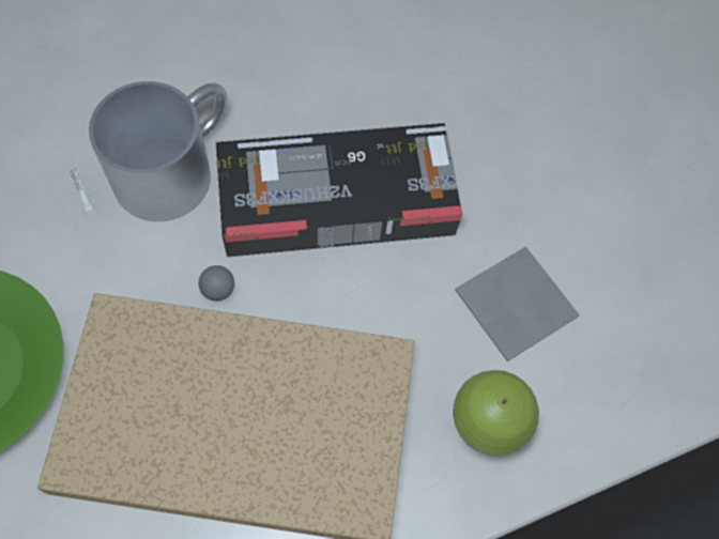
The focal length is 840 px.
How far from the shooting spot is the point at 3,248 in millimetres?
654

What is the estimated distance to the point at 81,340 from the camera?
1.964ft

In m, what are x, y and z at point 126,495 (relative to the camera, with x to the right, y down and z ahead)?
(-0.154, 0.150, 0.557)

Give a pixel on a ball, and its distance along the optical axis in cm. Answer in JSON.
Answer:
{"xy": [216, 282], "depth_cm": 62.2}

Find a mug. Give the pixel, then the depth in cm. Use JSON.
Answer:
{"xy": [153, 140], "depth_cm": 69.5}

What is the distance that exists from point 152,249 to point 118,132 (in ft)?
0.317

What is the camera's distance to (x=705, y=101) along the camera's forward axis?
0.740m

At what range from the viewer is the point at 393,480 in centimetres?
56.8

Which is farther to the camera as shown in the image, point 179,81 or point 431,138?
point 179,81

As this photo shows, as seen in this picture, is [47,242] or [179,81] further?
[179,81]

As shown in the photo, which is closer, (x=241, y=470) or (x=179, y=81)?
(x=241, y=470)

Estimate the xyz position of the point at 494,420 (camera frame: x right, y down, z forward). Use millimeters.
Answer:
(90, 101, 562)

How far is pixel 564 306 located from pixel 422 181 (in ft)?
0.481

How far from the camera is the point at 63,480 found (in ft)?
1.833

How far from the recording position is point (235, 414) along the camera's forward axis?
1.909 feet

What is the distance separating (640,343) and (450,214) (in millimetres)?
176

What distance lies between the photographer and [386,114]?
0.720m

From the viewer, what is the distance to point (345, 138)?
0.664 m

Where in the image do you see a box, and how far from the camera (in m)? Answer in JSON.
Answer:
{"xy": [336, 189], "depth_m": 0.645}

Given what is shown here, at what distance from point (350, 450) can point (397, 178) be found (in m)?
0.212
